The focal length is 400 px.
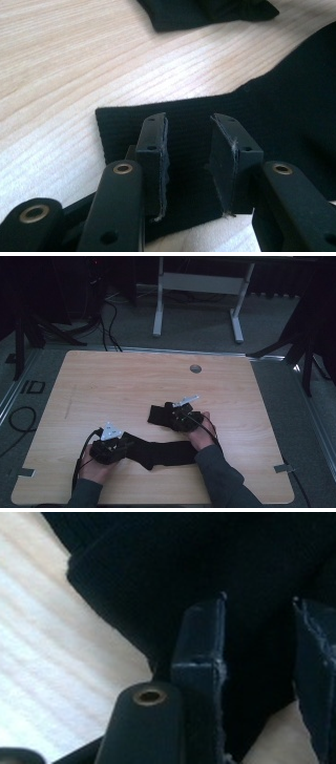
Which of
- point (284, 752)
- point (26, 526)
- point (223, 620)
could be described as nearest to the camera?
point (223, 620)

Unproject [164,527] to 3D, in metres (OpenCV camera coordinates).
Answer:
(-0.001, -0.028, 0.101)

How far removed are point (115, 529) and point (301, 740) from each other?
0.075 metres

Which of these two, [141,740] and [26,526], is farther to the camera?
[26,526]

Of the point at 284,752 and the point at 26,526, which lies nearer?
the point at 284,752

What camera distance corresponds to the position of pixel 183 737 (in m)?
0.064

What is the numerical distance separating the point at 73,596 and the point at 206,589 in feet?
0.157

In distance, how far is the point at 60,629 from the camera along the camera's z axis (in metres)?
0.126

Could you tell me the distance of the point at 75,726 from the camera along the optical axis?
11.8 centimetres

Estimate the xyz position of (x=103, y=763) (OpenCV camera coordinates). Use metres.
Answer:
(-0.009, 0.018, 0.061)

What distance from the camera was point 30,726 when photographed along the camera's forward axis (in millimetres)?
120

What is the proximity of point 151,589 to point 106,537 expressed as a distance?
0.69 inches

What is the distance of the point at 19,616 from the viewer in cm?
12.9

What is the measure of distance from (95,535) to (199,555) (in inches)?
1.17

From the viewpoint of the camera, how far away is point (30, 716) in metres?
0.121

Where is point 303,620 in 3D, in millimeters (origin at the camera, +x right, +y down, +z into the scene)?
(30, -4, 86)

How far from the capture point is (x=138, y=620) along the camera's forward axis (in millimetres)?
99

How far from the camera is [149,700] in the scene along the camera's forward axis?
74 mm

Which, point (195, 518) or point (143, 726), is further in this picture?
point (195, 518)

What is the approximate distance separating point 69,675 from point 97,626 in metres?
0.017

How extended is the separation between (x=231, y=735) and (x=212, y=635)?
0.026 metres

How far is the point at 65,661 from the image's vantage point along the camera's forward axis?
12.3 cm

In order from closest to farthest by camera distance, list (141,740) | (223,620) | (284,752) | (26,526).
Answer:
(141,740) → (223,620) → (284,752) → (26,526)
